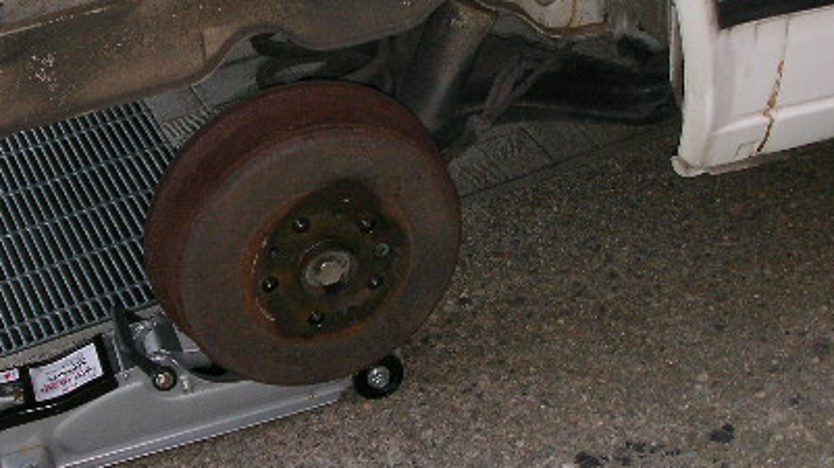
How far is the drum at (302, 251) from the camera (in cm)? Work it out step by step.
Endpoints: (145, 234), (461, 234)
True span: about 30.4 cm
Apparent span = 461 - 145 = 316 px
Focal length: about 1460 px
Distance from the camera = focal length * true span / apparent span = 1460 * 30.4 / 316 = 140.5 cm
